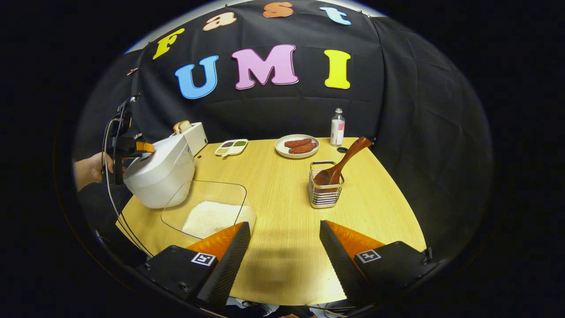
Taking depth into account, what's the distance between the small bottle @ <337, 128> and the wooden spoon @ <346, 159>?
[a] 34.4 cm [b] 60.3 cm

[a]

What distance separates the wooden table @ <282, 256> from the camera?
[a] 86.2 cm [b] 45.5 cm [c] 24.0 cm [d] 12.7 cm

[c]

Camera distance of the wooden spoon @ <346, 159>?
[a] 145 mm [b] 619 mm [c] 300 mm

[c]

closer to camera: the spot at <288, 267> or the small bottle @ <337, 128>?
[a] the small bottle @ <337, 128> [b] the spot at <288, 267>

[b]

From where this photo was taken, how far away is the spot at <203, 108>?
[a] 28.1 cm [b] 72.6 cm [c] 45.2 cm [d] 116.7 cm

[b]

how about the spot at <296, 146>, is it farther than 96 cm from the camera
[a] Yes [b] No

[b]

